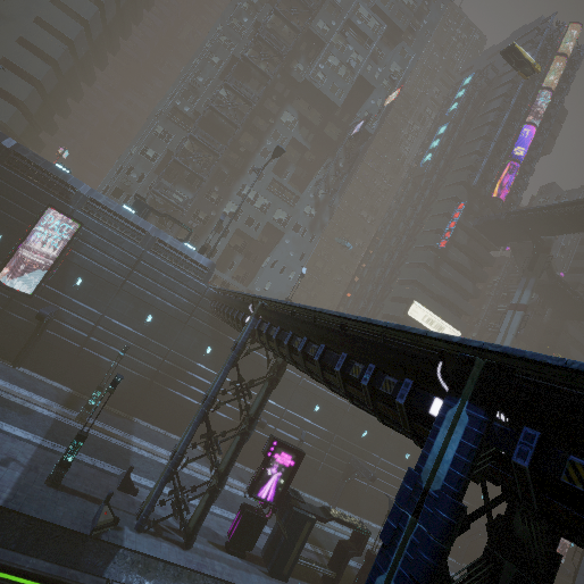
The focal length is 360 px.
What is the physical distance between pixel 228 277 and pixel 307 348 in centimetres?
3472

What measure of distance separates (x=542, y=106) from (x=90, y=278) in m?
72.4

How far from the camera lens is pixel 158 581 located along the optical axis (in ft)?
53.6

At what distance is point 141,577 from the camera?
16.0m

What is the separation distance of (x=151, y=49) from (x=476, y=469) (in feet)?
286

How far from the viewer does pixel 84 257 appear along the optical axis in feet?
89.9

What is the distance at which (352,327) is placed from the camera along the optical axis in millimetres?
11881

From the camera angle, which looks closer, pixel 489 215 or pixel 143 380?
pixel 143 380

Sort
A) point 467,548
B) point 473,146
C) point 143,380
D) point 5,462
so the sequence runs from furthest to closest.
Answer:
point 473,146, point 467,548, point 143,380, point 5,462

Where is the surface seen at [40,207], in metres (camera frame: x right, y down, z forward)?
(-18.93, -6.39, 26.01)

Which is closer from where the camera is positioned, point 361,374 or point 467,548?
point 361,374

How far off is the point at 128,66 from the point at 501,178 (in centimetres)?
7290

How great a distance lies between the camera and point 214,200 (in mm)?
44991

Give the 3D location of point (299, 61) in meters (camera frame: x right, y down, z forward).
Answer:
(0.90, -30.93, 46.57)

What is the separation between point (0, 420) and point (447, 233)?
5415 centimetres

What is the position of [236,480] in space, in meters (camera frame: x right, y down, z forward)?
(-4.42, 14.59, 29.53)

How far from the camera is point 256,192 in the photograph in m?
47.0

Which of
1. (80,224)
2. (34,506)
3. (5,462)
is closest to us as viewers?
(34,506)

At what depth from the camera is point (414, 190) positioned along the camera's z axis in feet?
222

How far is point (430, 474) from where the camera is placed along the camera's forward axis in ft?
22.0

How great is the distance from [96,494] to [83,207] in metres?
20.2

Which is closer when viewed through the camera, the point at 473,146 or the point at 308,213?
the point at 308,213

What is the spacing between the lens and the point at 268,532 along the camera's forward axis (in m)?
24.6
